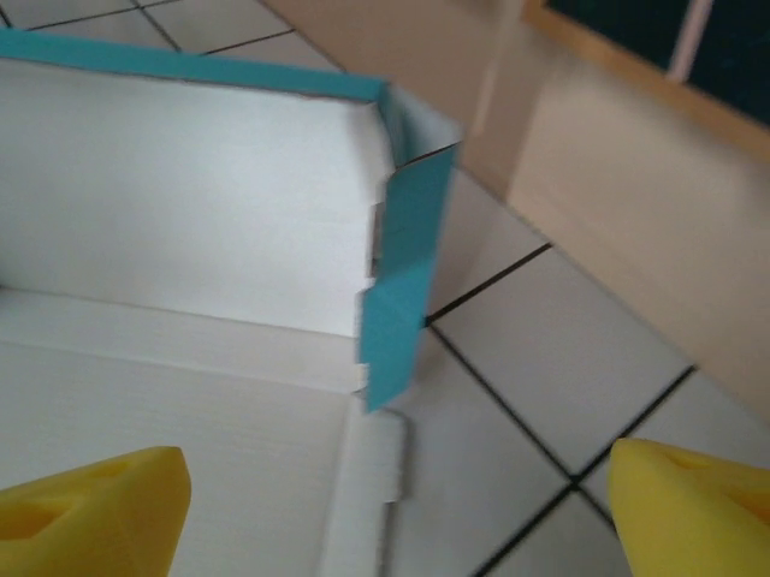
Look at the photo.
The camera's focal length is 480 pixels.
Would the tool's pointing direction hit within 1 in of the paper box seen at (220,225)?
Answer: No.
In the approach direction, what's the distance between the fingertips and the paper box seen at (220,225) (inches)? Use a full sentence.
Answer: Counting only the direction the gripper points, the paper box seen at (220,225) is ahead of the jaw tips by 4.1 in.
